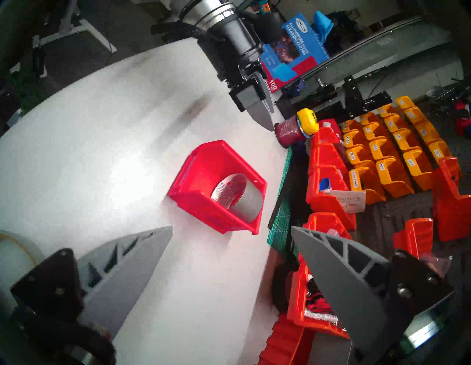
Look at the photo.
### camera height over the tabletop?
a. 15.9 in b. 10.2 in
b.

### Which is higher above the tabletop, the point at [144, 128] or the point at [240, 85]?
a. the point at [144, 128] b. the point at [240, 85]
b.

